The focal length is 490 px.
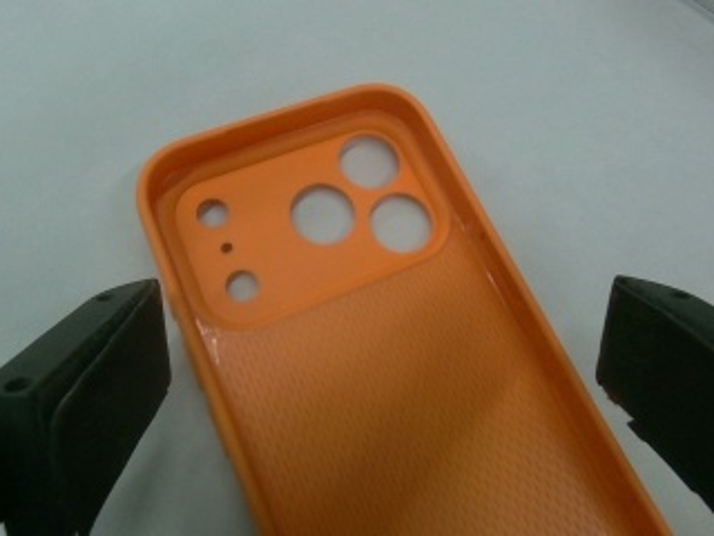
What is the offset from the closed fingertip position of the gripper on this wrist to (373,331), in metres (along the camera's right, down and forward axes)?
(-0.001, 0.008, 0.003)

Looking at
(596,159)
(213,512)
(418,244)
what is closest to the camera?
(213,512)

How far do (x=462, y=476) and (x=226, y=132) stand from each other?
0.099m

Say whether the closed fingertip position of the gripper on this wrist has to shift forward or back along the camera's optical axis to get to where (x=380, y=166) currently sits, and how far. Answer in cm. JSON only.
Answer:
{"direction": "forward", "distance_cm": 2.2}

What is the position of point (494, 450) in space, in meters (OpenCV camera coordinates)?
(0.031, 0.041, 0.111)

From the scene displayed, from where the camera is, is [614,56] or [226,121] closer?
[226,121]

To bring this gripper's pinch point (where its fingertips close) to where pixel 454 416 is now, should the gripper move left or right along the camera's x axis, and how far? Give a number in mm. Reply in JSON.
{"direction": "right", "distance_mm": 18}

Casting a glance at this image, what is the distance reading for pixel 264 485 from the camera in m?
0.102

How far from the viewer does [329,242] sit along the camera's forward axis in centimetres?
12.6

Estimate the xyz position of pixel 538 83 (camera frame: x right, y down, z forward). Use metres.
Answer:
(0.058, -0.059, 0.158)

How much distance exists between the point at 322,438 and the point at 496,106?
0.363ft

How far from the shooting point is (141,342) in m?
0.078

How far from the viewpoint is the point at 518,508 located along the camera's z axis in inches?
4.24

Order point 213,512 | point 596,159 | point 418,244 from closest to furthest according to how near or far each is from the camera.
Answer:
point 213,512 → point 418,244 → point 596,159

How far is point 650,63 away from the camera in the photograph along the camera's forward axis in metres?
0.169

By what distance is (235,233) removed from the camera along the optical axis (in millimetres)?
120

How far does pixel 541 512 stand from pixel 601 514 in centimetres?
1.4

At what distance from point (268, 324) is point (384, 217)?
0.140ft

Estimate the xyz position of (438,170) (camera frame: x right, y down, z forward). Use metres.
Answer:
(0.021, -0.026, 0.130)

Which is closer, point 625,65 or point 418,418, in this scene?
point 418,418

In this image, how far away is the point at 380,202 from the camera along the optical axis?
130mm

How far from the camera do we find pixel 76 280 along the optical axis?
11.2 cm

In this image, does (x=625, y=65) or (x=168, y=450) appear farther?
(x=625, y=65)

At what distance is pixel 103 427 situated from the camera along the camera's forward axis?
0.067m

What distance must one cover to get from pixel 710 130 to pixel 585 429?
4.46 inches

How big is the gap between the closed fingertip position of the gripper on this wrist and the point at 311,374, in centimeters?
2.3

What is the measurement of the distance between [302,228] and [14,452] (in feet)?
0.268
